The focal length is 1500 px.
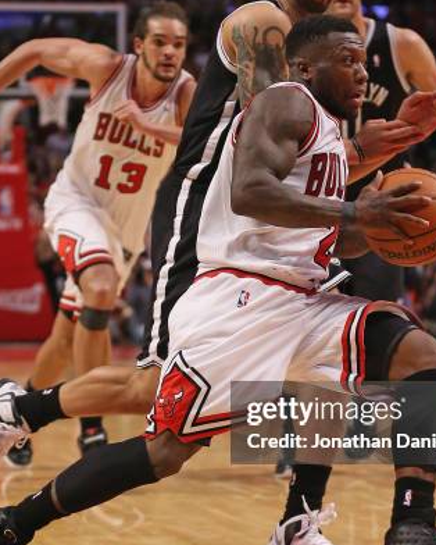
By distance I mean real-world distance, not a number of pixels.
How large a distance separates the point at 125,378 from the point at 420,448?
3.94ft

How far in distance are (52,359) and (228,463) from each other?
3.35ft

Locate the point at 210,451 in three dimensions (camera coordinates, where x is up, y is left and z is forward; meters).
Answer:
(-0.95, 0.04, 7.97)

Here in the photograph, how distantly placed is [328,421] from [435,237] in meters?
0.85

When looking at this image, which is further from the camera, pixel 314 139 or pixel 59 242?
pixel 59 242

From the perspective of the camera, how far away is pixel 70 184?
24.8ft

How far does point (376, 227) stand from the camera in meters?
4.17

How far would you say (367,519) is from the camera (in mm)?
5753

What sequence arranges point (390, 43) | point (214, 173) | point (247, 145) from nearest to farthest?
point (247, 145), point (214, 173), point (390, 43)

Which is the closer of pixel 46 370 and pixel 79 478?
pixel 79 478

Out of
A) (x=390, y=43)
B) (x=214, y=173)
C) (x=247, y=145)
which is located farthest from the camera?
(x=390, y=43)

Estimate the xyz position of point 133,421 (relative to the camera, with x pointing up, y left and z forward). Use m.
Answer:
(-0.92, 0.52, 9.23)

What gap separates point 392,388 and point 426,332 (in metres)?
0.19

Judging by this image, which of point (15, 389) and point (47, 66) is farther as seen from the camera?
point (47, 66)

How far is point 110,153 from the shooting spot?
7551mm

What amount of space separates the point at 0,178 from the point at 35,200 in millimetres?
1952

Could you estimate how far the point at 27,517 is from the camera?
4376 mm

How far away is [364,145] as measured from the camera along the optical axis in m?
4.88

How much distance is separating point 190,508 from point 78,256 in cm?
159

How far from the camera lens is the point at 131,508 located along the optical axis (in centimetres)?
606

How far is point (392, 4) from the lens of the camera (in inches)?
1032

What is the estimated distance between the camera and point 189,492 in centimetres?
649

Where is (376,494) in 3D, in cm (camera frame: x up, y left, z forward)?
(-94, -67, 634)
